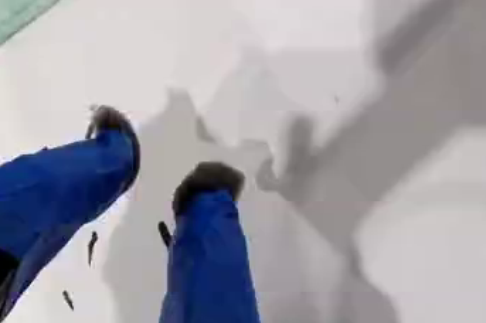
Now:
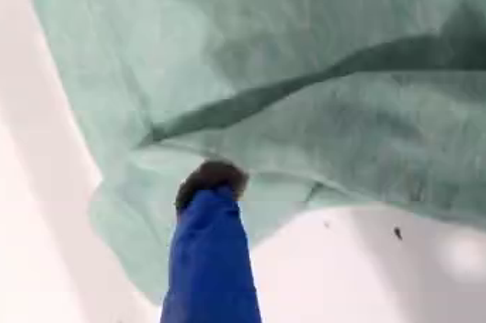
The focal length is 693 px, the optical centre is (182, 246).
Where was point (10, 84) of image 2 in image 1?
out of view
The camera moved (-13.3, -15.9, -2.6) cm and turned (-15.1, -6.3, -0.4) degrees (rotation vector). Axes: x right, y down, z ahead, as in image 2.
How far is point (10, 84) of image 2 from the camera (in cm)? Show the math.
In image 1: out of view, so can't triangulate
Depth ≈ 30.2 cm
